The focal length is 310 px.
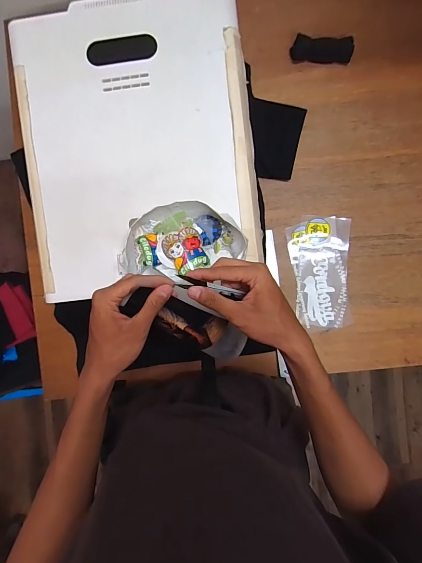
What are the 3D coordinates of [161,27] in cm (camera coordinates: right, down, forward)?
(-8.5, -43.8, 53.5)

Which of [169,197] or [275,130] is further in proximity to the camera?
[275,130]

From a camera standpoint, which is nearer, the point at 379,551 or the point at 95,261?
the point at 379,551

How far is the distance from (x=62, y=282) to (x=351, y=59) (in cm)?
77.1

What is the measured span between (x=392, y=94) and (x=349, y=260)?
38.1 centimetres

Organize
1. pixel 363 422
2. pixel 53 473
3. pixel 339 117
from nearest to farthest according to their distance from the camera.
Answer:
pixel 53 473 < pixel 339 117 < pixel 363 422

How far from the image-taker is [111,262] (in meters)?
0.56

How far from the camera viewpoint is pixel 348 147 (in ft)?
2.28

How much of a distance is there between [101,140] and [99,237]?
173mm

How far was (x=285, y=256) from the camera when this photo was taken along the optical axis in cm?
70.9

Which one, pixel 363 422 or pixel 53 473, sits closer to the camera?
pixel 53 473

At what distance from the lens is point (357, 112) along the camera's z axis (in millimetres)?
695

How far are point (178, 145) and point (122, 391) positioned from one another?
0.52 m

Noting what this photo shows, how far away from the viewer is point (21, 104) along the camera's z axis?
21.95 inches

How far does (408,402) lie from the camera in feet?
4.88

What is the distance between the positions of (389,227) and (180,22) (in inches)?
22.86

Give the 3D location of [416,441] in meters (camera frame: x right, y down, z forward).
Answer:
(1.000, 0.777, 1.511)

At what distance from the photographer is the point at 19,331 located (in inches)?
36.00

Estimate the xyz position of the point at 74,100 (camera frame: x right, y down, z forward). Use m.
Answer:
(-0.241, -0.321, 0.549)

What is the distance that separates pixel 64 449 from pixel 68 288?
300 millimetres

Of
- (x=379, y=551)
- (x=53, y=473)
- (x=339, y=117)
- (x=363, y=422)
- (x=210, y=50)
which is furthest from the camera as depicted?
(x=363, y=422)

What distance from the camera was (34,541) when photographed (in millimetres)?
322

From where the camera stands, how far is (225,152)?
1.777ft
